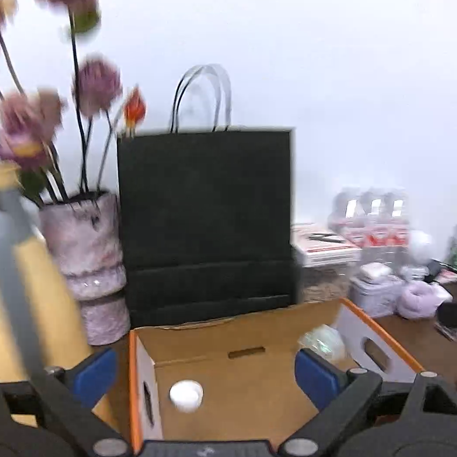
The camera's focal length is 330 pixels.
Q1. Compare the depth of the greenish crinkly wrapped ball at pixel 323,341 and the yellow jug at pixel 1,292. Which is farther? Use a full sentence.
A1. Depth comparison of the greenish crinkly wrapped ball at pixel 323,341 and the yellow jug at pixel 1,292: the farther is the greenish crinkly wrapped ball.

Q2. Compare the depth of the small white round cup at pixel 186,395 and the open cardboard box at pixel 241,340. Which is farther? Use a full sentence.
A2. Depth comparison of the small white round cup at pixel 186,395 and the open cardboard box at pixel 241,340: the farther is the open cardboard box.

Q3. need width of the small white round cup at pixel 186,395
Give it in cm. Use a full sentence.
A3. From the image, the width of the small white round cup at pixel 186,395 is estimated at 4.3 cm.

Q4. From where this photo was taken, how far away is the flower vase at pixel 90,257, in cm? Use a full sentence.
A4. Along the camera's viewing axis, the flower vase at pixel 90,257 is 44.2 cm out.

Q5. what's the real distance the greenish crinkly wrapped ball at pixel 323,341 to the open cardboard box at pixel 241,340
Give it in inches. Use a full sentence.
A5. The distance of the greenish crinkly wrapped ball at pixel 323,341 from the open cardboard box at pixel 241,340 is about 4.7 in.

